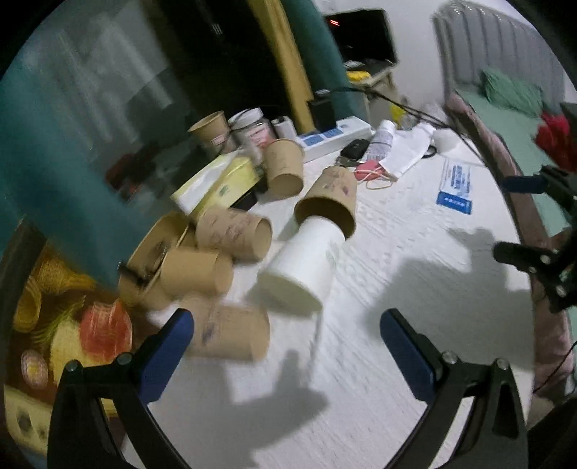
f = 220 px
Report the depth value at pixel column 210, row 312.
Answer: Roughly 20.2 centimetres.
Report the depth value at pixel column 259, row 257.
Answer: Roughly 28.5 centimetres.
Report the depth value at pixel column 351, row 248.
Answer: Roughly 26.0 centimetres.
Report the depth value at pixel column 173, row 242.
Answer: Roughly 35.5 centimetres.
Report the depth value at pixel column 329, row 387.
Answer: Roughly 17.6 centimetres.
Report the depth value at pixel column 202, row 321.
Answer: Roughly 20.1 centimetres.
